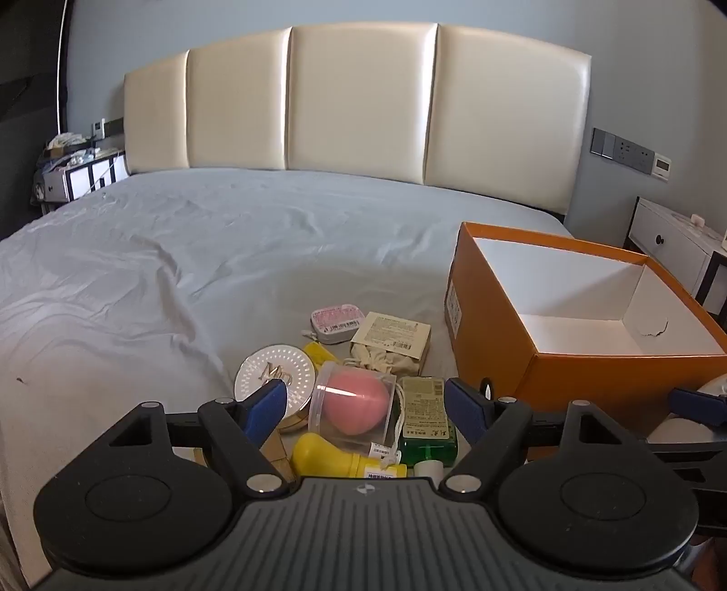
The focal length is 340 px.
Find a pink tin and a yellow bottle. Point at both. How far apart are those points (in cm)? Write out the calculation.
Pink tin: pixel (336, 321), depth: about 37.1 cm
Yellow bottle: pixel (336, 459), depth: about 21.7 cm
Difference in the image plane: about 9.0 cm
Depth difference = 37.1 - 21.7 = 15.4 cm
Distance = sqrt(difference in the image plane^2 + depth difference^2) = sqrt(9.0^2 + 15.4^2) = 17.8 cm
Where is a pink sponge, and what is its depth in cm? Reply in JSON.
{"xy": [352, 405], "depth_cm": 24.4}
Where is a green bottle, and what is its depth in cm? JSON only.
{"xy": [426, 418], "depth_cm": 25.4}
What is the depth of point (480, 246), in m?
0.357
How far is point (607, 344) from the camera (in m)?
0.367
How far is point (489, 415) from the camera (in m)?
0.099
